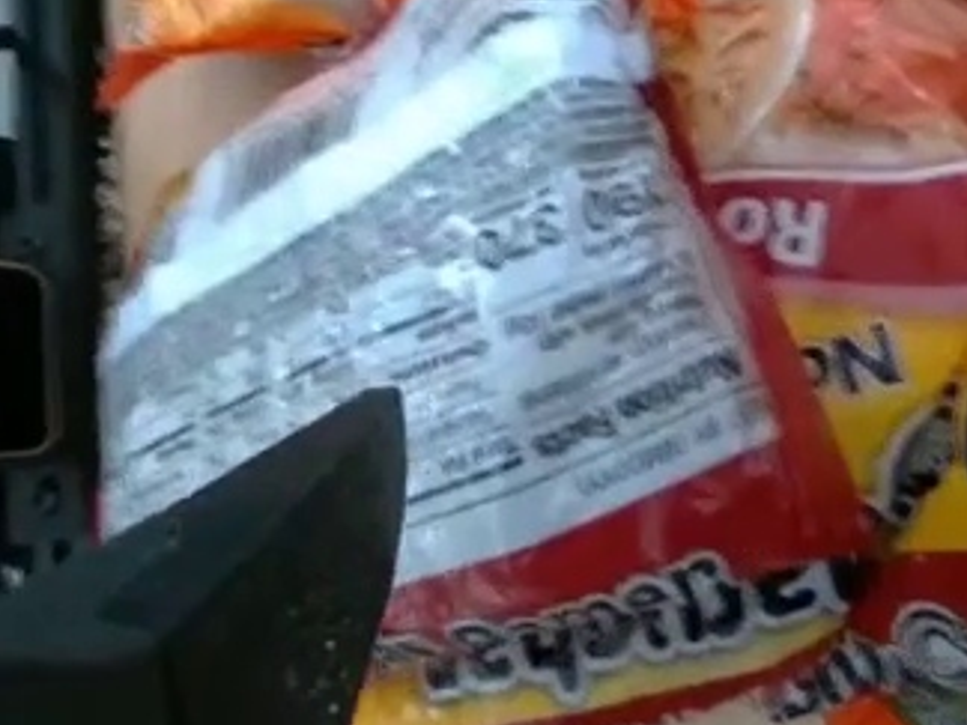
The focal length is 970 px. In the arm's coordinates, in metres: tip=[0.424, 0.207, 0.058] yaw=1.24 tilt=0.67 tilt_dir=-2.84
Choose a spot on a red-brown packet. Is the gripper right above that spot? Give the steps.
Red-brown packet: at (508, 359)
Spot straight below the gripper: (708, 438)
Error right in the image ~ -0.025 m
Error up in the image ~ 0.009 m
Image right, in the arm's axes = (cos(yaw), sin(yaw)) = (cos(1.24), sin(1.24)) = (0.325, 0.946)
Image up, in the arm's axes = (-sin(yaw), cos(yaw)) = (-0.946, 0.325)
Move = error right * image right + error up * image up = -0.025 * (0.325, 0.946) + 0.009 * (-0.946, 0.325) = (-0.017, -0.021) m
Target = tip + move = (0.424, 0.207) + (-0.017, -0.021) = (0.407, 0.186) m
Length of the move = sqrt((-0.017)**2 + (-0.021)**2) = 0.027 m
Lined up (within 0.02 m)? 0.027 >= 0.02, so no
